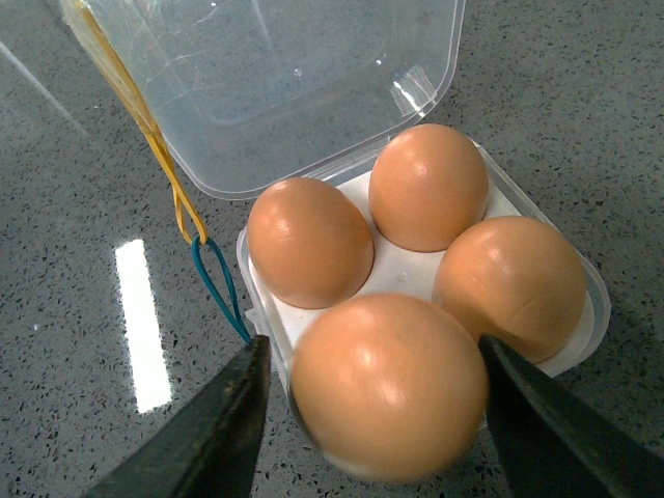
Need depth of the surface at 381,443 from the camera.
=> 2.9 in
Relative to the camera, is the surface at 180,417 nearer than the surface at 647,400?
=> yes
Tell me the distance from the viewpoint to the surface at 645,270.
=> 6.2 in
